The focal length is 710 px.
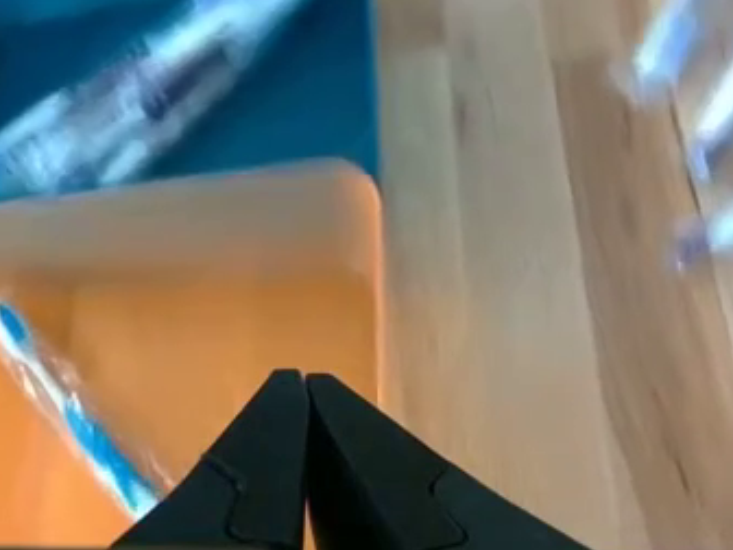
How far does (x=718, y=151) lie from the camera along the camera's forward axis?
30.5 centimetres

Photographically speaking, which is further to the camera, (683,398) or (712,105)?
(712,105)

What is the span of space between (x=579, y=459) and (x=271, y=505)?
0.219 m

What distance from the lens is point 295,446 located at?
7.9cm

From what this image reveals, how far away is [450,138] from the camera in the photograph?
328mm

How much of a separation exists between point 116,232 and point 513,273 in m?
0.162

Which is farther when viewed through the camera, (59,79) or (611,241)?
(59,79)

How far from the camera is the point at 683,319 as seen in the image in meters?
0.279

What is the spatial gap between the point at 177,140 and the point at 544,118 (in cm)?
17.1

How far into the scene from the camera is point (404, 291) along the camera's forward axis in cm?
30.0

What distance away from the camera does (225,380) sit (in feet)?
0.961

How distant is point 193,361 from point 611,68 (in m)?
0.221

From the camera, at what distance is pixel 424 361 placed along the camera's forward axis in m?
0.286

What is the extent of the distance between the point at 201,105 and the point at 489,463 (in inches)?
8.29

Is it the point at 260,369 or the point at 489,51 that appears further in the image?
the point at 489,51

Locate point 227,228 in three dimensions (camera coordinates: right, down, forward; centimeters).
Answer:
(-5.5, -1.9, 27.7)

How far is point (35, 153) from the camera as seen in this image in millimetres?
346

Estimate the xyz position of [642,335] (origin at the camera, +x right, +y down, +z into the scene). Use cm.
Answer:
(9.9, 2.2, 27.9)

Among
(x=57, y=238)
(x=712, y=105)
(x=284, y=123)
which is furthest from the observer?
(x=284, y=123)

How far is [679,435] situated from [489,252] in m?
0.094

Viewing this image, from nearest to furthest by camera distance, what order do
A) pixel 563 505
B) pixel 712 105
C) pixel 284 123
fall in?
1. pixel 563 505
2. pixel 712 105
3. pixel 284 123

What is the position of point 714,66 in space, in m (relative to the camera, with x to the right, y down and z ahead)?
(0.140, -0.085, 0.320)

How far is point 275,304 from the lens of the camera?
1.000 feet
